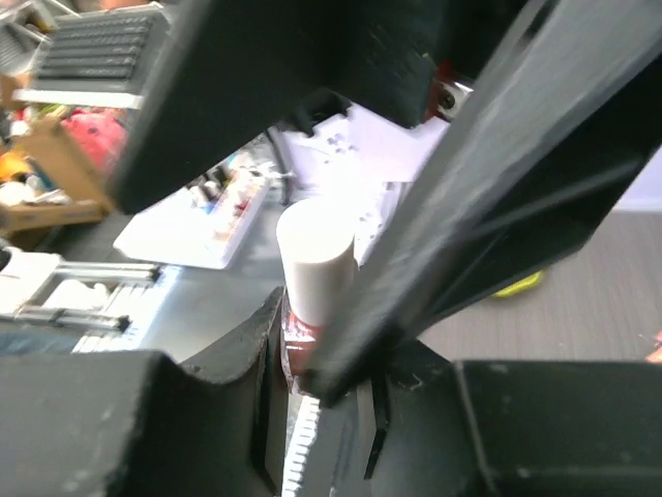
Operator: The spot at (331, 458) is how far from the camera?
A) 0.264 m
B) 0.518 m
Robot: B
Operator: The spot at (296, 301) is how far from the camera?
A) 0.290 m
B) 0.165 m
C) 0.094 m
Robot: C
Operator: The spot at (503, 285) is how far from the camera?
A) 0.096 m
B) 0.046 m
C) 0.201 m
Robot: A
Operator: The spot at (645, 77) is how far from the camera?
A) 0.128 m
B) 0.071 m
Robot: B
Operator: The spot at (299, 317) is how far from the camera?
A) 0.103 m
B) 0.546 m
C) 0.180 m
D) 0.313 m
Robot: A
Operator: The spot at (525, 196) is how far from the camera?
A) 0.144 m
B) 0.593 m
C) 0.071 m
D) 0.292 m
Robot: C
